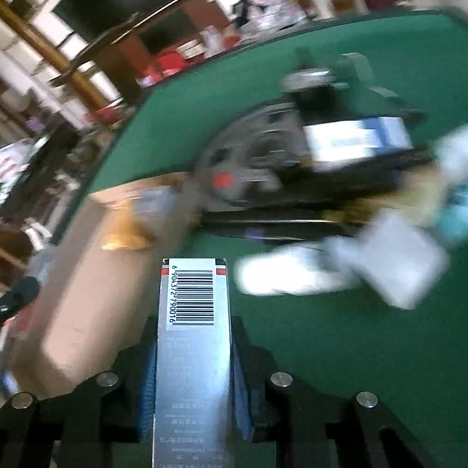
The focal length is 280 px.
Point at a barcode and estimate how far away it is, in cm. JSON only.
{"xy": [192, 287], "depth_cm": 11.3}
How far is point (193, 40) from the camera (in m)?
1.743
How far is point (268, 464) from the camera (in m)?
0.141
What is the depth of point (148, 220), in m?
0.274
